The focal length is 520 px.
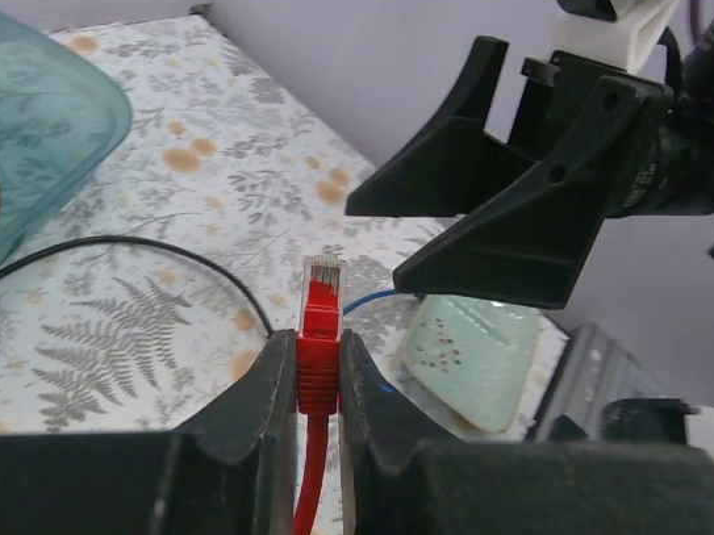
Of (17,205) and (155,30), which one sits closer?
(17,205)

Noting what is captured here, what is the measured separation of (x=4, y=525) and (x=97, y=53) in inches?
27.85

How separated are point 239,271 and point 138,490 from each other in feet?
1.585

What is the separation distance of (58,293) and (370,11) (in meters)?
0.523

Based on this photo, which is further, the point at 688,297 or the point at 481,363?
the point at 688,297

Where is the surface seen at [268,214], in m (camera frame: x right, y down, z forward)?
(-0.099, -0.058, 0.571)

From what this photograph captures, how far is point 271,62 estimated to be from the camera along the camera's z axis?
0.792 meters

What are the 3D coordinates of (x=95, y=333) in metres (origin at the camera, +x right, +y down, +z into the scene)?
(-0.208, 0.052, 0.395)

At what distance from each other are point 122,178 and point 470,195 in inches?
14.21

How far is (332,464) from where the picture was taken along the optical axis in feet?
1.382

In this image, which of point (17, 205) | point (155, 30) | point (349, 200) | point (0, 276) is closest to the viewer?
point (349, 200)

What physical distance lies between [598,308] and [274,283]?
1.499ft

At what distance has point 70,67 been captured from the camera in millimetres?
461

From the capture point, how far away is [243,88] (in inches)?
27.65

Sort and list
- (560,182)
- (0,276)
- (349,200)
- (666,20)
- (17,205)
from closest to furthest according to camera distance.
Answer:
(560,182)
(666,20)
(349,200)
(0,276)
(17,205)

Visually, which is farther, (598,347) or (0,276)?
(598,347)

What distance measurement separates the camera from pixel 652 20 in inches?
9.32

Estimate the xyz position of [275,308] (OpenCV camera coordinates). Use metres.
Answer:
(-0.079, 0.039, 0.495)

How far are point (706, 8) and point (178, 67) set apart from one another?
0.585 metres

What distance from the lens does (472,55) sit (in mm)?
290

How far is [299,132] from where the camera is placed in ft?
2.291

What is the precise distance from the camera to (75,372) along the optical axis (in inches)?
14.53

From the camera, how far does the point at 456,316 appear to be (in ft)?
1.949
